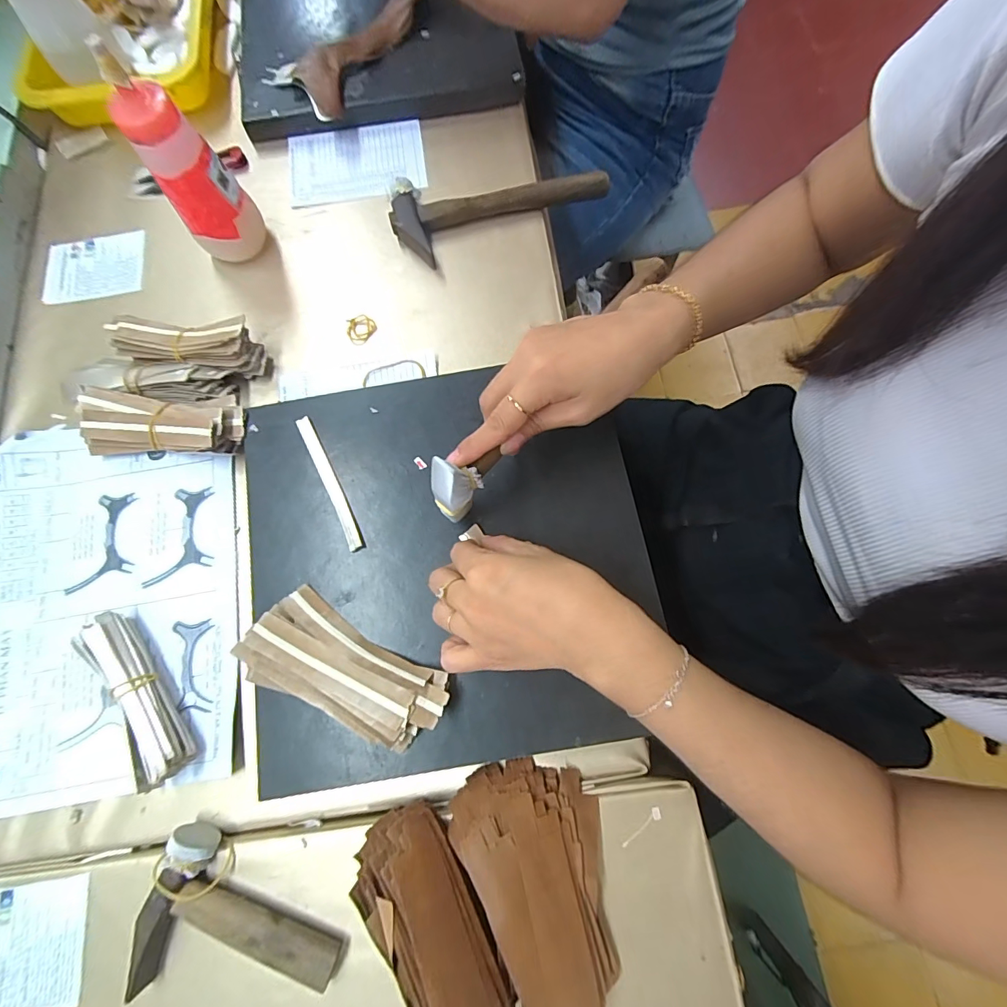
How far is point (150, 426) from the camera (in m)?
0.362
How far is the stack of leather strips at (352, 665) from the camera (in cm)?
30.9
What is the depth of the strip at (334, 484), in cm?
35.6
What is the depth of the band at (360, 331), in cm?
41.7
